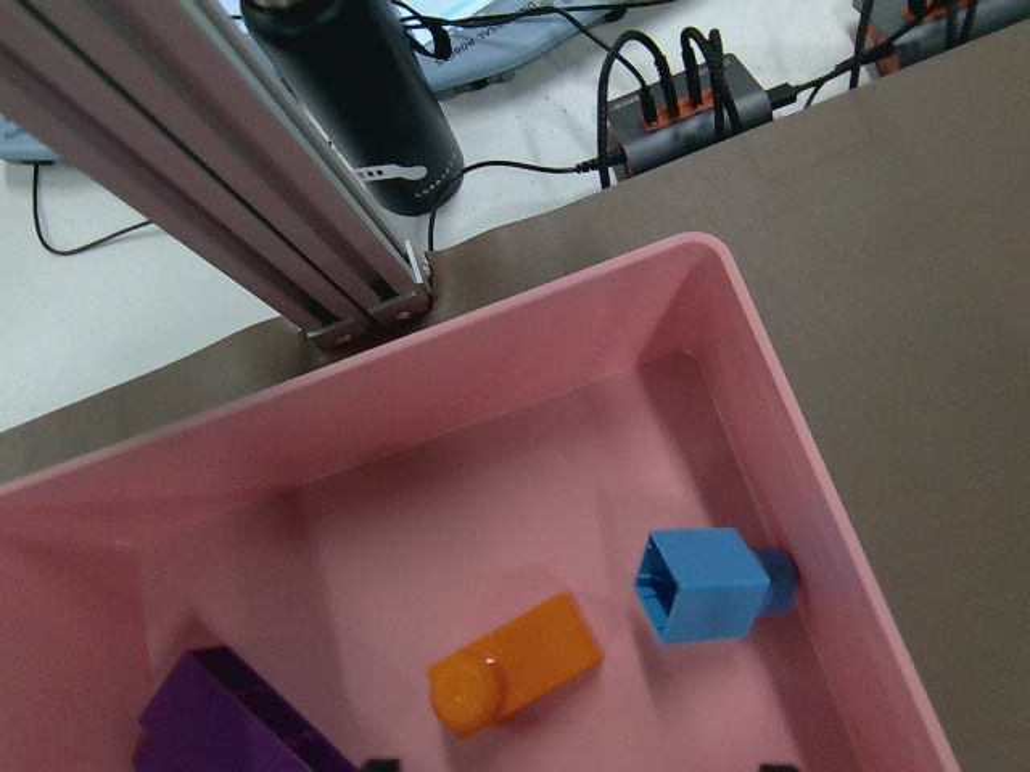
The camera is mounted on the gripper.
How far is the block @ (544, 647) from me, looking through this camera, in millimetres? 304 mm
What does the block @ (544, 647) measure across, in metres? 0.032 m
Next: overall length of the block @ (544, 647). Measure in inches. 2.7 in
